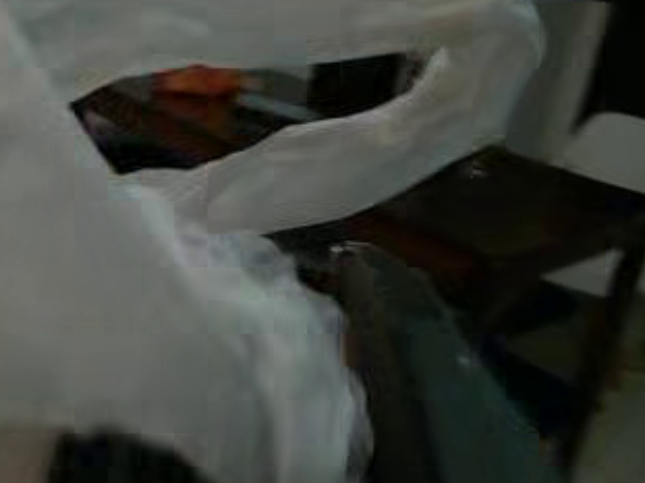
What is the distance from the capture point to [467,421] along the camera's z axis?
0.230ft

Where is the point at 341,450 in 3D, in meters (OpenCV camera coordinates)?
(0.001, 0.018, 0.075)

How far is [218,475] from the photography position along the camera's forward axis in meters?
0.072

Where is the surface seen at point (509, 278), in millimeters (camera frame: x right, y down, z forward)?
(182, 35, 876)

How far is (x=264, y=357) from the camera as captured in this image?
0.248 feet

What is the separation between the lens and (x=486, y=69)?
112 millimetres

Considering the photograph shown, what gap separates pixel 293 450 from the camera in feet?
0.243

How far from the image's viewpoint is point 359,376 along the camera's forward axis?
0.080 metres

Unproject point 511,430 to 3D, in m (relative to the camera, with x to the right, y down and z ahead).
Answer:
(0.015, 0.015, 0.072)

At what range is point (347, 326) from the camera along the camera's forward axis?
3.34 inches

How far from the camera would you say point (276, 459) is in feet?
0.241

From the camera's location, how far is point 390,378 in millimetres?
75
